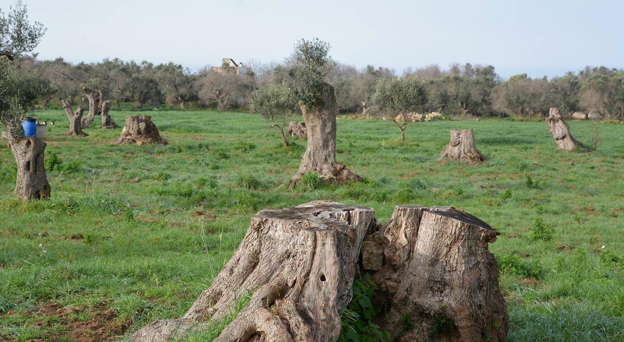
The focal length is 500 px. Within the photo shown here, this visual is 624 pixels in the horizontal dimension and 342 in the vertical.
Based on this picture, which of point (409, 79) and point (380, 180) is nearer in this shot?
point (380, 180)

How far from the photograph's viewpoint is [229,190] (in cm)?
1387

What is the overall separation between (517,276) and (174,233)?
20.0 ft

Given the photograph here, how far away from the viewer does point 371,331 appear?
3.98 metres

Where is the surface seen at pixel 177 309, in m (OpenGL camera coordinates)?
(-1.34, -1.38, -4.96)

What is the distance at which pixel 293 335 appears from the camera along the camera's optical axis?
3.17m

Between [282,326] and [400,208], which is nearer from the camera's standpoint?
[282,326]

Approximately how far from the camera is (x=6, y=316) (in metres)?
4.99

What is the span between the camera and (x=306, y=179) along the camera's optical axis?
50.9 ft

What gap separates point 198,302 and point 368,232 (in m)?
1.66

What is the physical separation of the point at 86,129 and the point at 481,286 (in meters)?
31.3

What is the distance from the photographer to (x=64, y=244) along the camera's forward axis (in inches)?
336

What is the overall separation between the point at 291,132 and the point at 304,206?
24.8m

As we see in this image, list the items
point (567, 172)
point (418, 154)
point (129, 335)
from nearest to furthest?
point (129, 335), point (567, 172), point (418, 154)

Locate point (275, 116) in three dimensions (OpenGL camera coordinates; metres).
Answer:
(-2.03, 3.02, -27.83)

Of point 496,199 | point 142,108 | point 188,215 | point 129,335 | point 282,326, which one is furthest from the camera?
point 142,108

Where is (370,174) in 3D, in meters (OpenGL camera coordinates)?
(2.17, -0.13, -18.41)

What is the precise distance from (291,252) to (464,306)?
1.58 m

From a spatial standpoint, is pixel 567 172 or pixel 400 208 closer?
pixel 400 208

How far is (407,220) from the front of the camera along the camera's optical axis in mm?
4555

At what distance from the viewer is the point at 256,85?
74.2 m

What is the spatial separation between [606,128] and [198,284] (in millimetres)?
46485

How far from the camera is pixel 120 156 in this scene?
20656 mm
